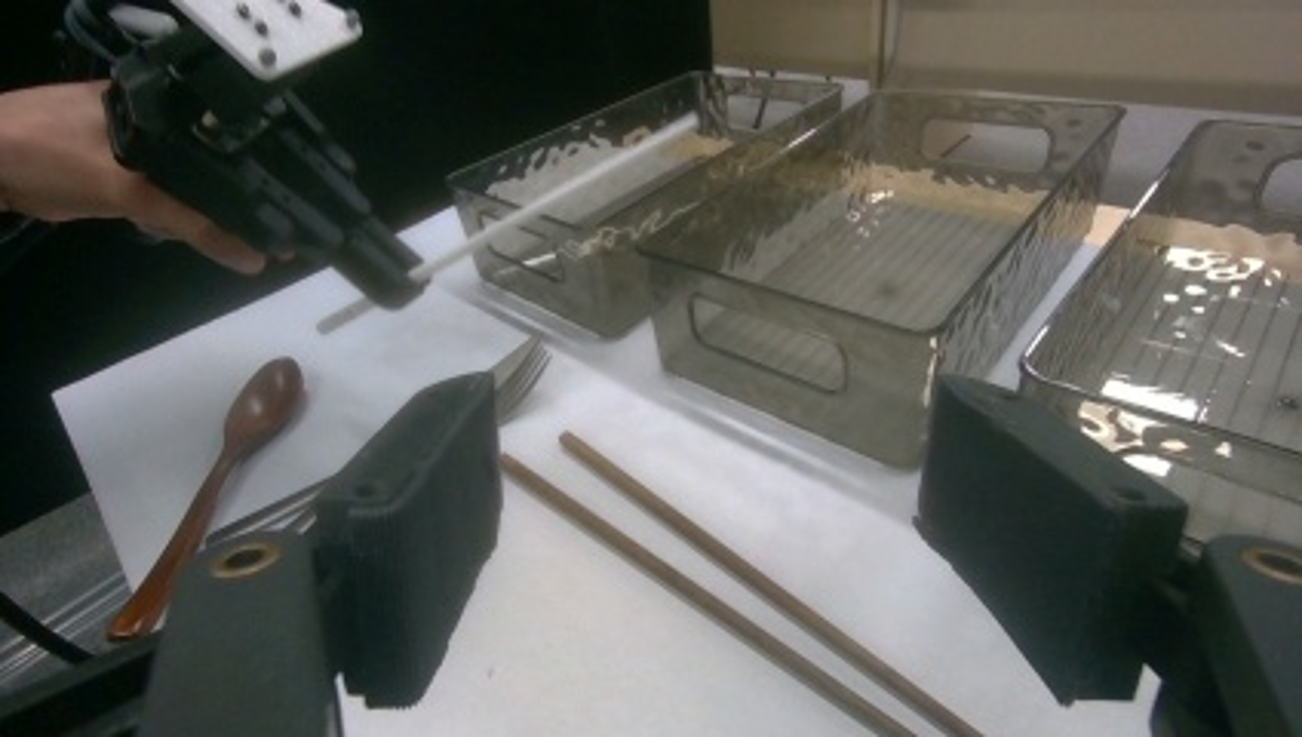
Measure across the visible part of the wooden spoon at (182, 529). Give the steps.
Physical size ~ 17.0 cm
Opposite edges: (110, 638), (294, 362)
Size in the image = sqrt((294 - 110)**2 + (638 - 362)**2) = 332 px
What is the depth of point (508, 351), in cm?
41.7
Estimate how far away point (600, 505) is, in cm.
30.6
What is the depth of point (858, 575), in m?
0.258
